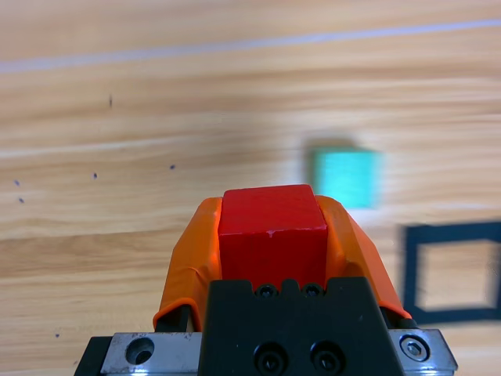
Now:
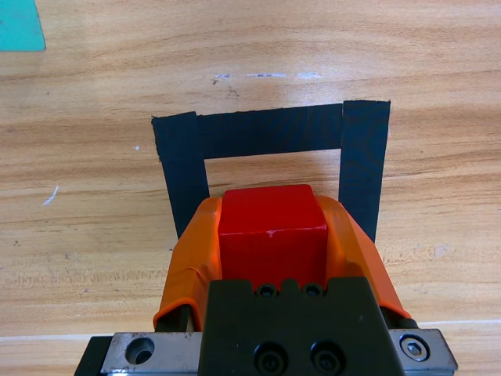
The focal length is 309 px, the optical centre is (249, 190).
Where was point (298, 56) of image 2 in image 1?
[480, 198]
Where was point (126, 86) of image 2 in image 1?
[392, 211]
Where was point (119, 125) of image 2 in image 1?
[383, 229]
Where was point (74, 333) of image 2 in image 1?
hidden
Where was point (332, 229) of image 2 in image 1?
on the gripper
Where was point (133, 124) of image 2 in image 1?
[391, 229]
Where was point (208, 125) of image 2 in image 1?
[430, 229]
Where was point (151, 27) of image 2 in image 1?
[411, 185]
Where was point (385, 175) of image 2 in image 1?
out of view
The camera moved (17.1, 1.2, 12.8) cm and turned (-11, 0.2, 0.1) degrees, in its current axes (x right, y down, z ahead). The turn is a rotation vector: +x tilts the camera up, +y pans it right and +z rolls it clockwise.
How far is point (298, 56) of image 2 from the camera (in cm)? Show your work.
Match in image 1: (480, 198)
Lens distortion: small
With the camera's turn undone = (480, 198) rotated by (11, -0.2, -0.1) degrees = (481, 138)
Shift in x = 481 − 298 = 183 px
Pixels from centre = 481 − 249 = 232 px
Depth = (focal length × move right − pixels from centre × move ahead) ÷ shift = (309 × 17.1 − 232 × 12.8) ÷ 183 = (5283.9 − 2969.6) ÷ 183 = 2314.3 ÷ 183 = 12.6 cm
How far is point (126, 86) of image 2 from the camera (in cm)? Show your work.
Match in image 1: (392, 211)
Lens distortion: small
With the camera's turn undone = (392, 211) rotated by (11, -0.2, -0.1) degrees = (391, 151)
Shift in x = 391 − 126 = 265 px
Pixels from centre = 391 − 249 = 142 px
Depth = (focal length × move right − pixels from centre × move ahead) ÷ shift = (309 × 17.1 − 142 × 12.8) ÷ 265 = (5283.9 − 1817.6) ÷ 265 = 3466.3 ÷ 265 = 13.1 cm
